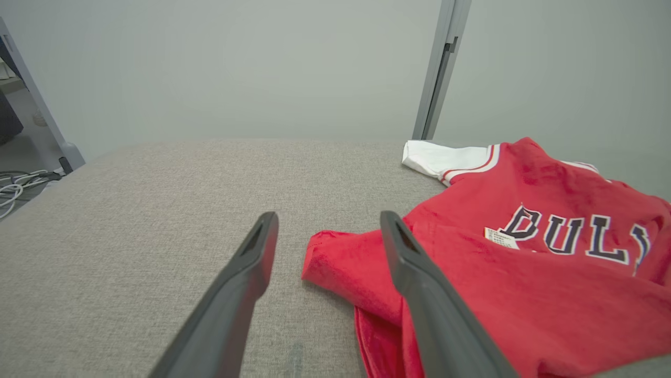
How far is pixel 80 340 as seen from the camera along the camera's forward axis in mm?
154

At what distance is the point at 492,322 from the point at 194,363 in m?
0.15

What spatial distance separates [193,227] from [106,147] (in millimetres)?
703

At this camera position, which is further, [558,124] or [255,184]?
[558,124]

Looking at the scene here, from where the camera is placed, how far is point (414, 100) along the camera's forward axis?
26.38 inches

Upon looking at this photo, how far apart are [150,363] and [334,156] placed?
11.21 inches

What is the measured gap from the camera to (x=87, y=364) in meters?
0.14

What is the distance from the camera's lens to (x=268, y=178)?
0.992 feet

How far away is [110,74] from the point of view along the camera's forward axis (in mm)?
584

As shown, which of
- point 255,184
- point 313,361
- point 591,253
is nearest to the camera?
point 313,361

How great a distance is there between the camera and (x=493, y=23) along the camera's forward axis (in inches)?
22.76

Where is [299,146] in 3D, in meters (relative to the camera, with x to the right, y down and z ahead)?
(-0.054, -0.086, 0.390)

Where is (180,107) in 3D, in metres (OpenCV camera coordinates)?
(-0.393, -0.241, 0.642)

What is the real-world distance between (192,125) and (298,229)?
0.60m

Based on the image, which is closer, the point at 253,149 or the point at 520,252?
the point at 520,252

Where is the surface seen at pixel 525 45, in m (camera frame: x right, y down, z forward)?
(0.470, -0.387, 0.607)

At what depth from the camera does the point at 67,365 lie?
14.3 cm

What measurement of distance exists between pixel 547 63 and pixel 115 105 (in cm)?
110.5

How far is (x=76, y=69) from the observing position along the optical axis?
56.9 centimetres

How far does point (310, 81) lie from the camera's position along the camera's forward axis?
62.7 centimetres

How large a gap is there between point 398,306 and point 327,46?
0.61 metres

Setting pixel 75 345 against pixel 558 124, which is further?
pixel 558 124

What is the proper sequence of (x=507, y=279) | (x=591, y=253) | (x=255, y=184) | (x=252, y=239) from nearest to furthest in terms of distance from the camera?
(x=252, y=239)
(x=507, y=279)
(x=591, y=253)
(x=255, y=184)
